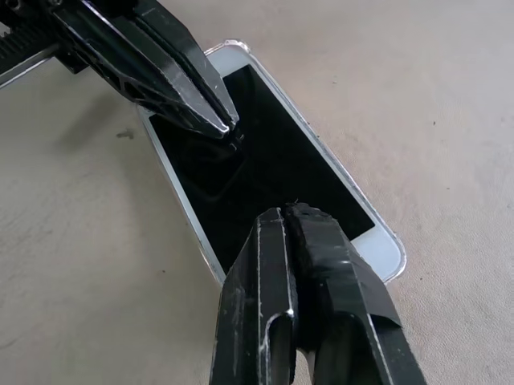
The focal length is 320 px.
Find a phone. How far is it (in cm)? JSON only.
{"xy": [274, 162], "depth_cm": 11.9}
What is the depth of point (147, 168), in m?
0.125
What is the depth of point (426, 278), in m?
0.109
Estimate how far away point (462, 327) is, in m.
0.102
